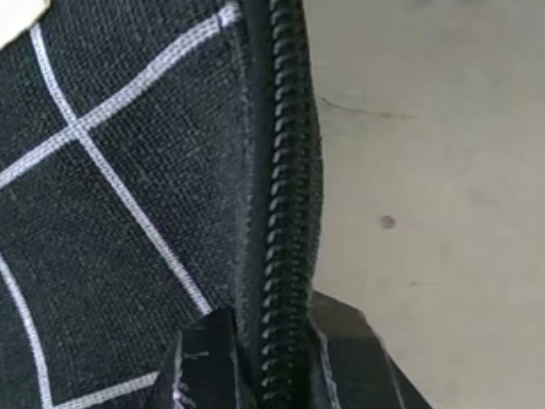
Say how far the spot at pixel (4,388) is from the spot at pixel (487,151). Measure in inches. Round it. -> 4 inches.
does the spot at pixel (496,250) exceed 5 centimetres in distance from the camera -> Yes.
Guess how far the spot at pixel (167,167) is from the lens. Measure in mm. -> 104 millimetres.
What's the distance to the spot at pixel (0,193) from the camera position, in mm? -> 117 millimetres.
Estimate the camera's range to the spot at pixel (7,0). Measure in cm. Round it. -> 12 centimetres.
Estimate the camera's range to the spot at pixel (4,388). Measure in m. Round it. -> 0.11 metres.
